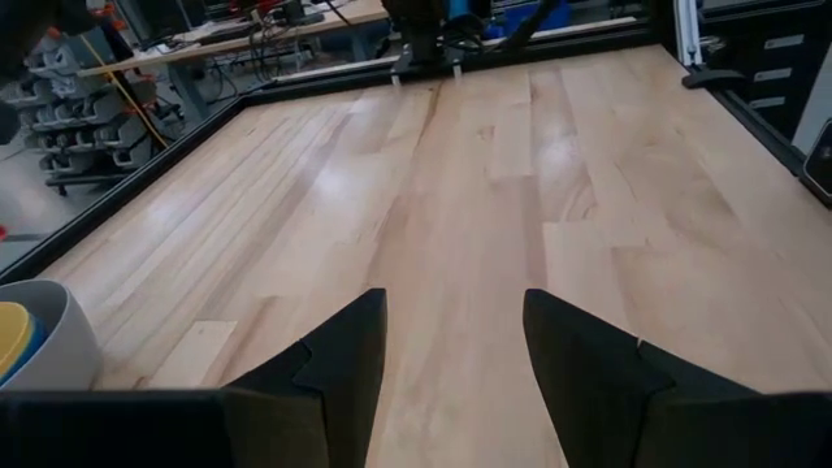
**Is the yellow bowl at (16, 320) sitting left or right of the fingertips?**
Left.

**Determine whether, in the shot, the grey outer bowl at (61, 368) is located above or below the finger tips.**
In the shot, the grey outer bowl at (61, 368) is below the finger tips.

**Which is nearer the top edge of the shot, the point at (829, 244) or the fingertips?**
The point at (829, 244) is nearer the top of the shot than the fingertips.

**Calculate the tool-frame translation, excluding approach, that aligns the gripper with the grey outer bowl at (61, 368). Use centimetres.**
The gripper should go 26.0 cm to the left and 12.9 cm down.

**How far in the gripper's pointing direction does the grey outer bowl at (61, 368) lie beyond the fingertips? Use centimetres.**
14.4 cm.

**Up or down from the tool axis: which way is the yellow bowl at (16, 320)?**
For pointing at the yellow bowl at (16, 320), the required vertical shift in the gripper frame is down.

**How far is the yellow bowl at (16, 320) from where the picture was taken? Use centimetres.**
Around 29.2 cm.

